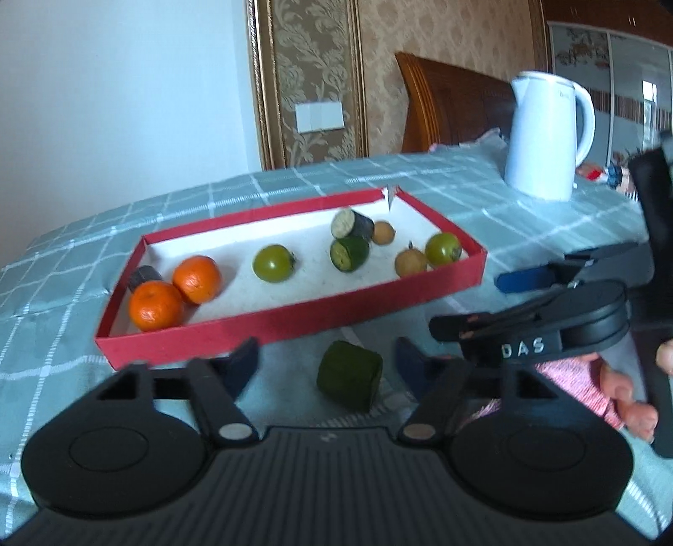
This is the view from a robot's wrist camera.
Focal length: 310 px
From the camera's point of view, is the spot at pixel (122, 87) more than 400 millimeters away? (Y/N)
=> Y.
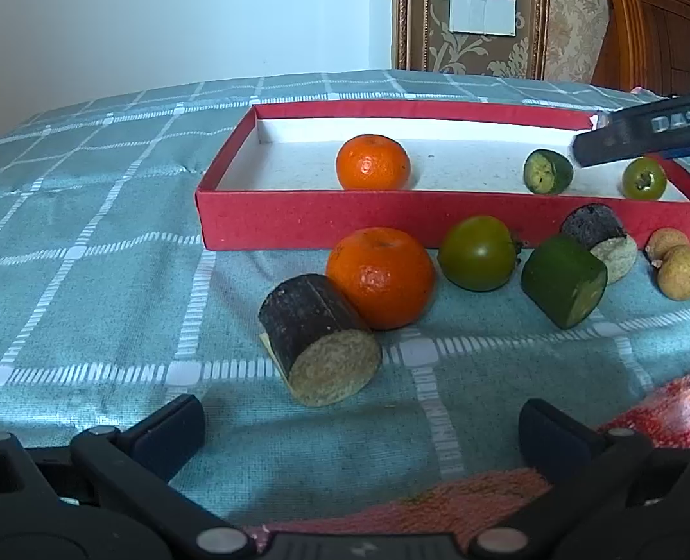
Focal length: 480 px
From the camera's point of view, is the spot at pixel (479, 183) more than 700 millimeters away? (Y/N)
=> N.
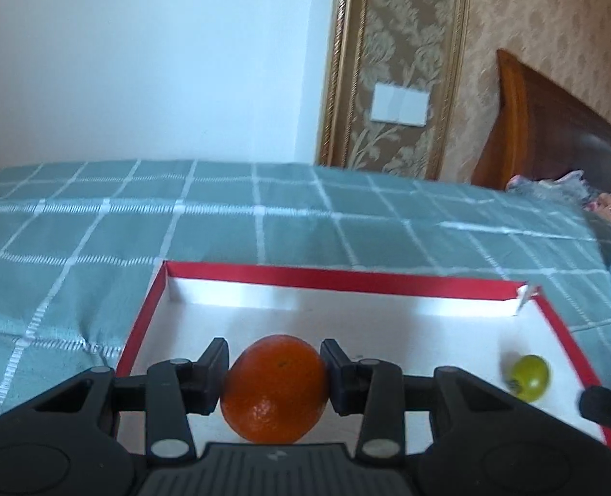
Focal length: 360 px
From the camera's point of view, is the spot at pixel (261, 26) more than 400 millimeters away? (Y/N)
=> Y.
